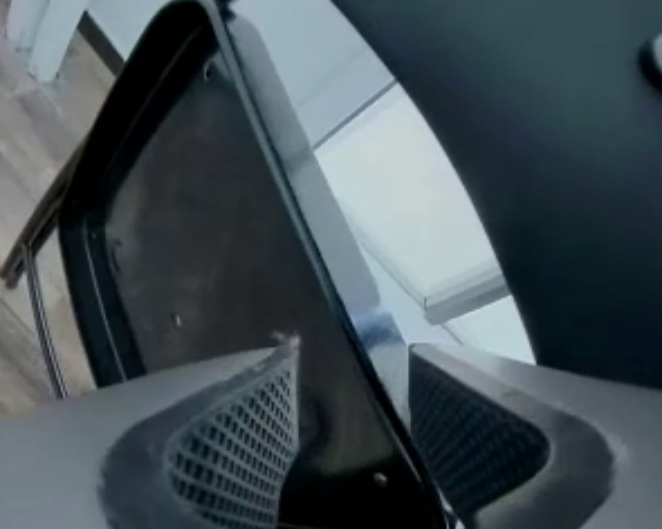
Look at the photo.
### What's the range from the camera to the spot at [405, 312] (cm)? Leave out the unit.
158.0

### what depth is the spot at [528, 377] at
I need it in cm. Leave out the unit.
8.4

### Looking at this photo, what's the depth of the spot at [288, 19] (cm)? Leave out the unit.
66.7

